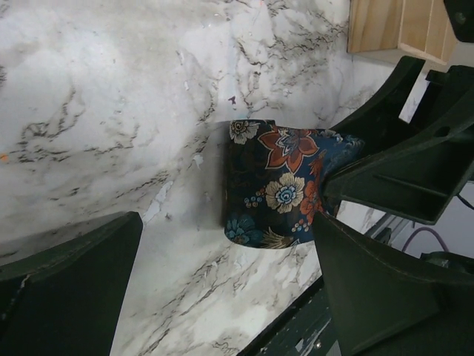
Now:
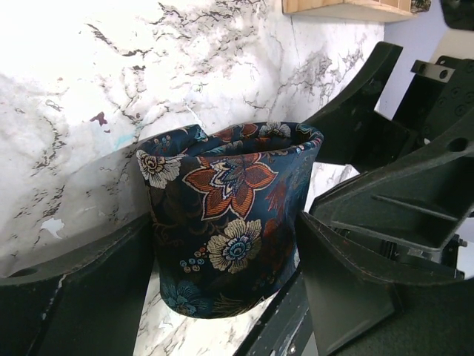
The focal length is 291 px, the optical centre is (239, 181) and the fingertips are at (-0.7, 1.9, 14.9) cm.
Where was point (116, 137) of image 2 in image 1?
[238, 114]
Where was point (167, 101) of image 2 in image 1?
[267, 99]
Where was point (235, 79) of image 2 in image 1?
[309, 94]
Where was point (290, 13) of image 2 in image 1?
[352, 53]
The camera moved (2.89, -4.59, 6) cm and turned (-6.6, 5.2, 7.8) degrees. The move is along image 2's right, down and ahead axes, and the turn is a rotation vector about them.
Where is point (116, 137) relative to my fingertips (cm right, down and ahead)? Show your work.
Match in image 1: (238, 114)
Lens distortion: small
Without the rotation = (238, 114) rotated by (6.6, -5.2, -7.8) degrees = (199, 80)
Disparity in x = 199 - 116 = 83 px
Pixels from centre = 199 - 239 = -40 px
Depth = (focal length × move right - pixels from centre × move ahead) / disparity = (291 × 2.89 - (-40) × 6) / 83 = (840.99 - (-240)) / 83 = 1080.99 / 83 = 13.0 cm
Right of the camera = (x - centre x) × depth / focal length = (116 - 239) × 13.0 / 291 = -5.5 cm
Down from the camera = (y - centre y) × depth / focal length = (137 - 181) × 13.0 / 291 = -2.0 cm
From the fingertips = (right, down, depth) - fingertips = (-5.5, -2.0, 13.0) - (-0.7, 1.9, 14.9) = (-4.8, -3.9, -1.9) cm
Between the fingers? no
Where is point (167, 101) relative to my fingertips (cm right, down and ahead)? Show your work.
Match in image 1: (267, 99)
Lens distortion: small
Without the rotation = (267, 99) rotated by (6.6, -5.2, -7.8) degrees = (227, 60)
Disparity in x = 227 - 167 = 60 px
Pixels from centre = 227 - 239 = -12 px
Depth = (focal length × move right - pixels from centre × move ahead) / disparity = (291 × 2.89 - (-12) × 6) / 60 = (840.99 - (-72)) / 60 = 912.99 / 60 = 15.2 cm
Right of the camera = (x - centre x) × depth / focal length = (167 - 239) × 15.2 / 291 = -3.8 cm
Down from the camera = (y - centre y) × depth / focal length = (101 - 181) × 15.2 / 291 = -4.2 cm
From the fingertips = (right, down, depth) - fingertips = (-3.8, -4.2, 15.2) - (-0.7, 1.9, 14.9) = (-3.1, -6.1, 0.3) cm
Between the fingers? no
